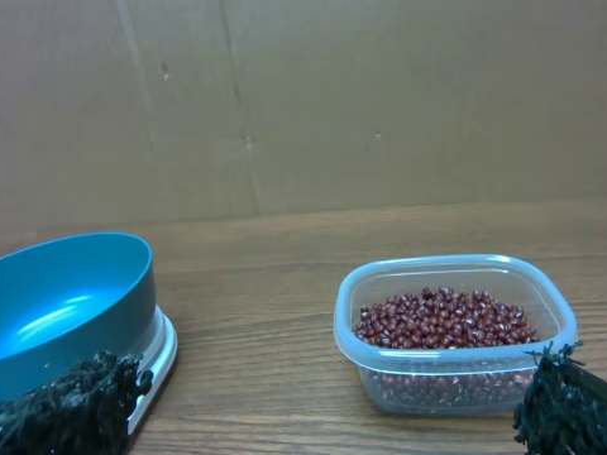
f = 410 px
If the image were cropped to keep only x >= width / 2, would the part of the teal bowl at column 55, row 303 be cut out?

yes

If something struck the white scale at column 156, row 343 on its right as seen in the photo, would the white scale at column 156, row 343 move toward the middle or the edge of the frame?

the edge

